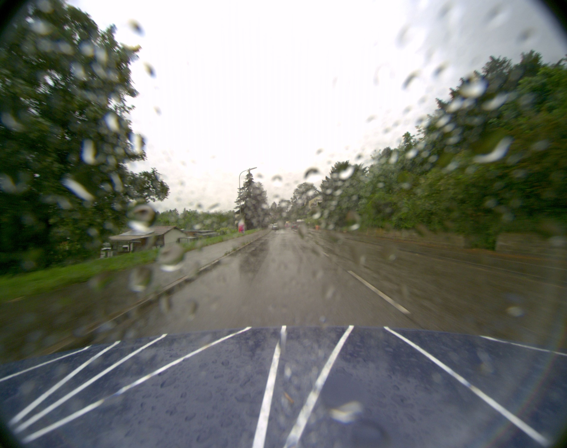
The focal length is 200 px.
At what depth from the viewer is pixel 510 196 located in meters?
7.83

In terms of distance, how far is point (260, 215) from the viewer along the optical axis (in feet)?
162

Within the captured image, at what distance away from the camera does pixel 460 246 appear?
10.6 metres

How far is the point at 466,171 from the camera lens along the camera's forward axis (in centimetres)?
1057

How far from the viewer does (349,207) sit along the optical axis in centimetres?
3229

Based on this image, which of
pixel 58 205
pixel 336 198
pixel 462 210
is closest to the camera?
pixel 58 205

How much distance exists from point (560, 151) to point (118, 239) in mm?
27434

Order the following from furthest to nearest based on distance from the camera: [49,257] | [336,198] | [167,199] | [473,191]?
[336,198]
[167,199]
[473,191]
[49,257]

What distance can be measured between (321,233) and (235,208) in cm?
2392

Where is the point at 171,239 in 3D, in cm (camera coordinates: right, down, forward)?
(-1359, 164, 2390)

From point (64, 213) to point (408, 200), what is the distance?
65.4 ft

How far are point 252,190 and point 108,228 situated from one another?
38465 millimetres

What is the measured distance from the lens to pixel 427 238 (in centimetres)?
1302

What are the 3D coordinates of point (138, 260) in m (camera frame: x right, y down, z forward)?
(-5.61, 1.32, 7.66)

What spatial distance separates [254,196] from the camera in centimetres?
5023

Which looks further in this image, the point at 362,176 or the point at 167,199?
the point at 362,176

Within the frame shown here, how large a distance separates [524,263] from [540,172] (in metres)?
3.20

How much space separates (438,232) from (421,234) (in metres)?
1.53

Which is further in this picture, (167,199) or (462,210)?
(167,199)

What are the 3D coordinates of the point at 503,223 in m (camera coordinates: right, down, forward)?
(9.43, -0.12, 8.60)

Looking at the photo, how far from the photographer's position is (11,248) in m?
7.52

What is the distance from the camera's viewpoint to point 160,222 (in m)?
31.1

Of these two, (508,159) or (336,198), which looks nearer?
(508,159)
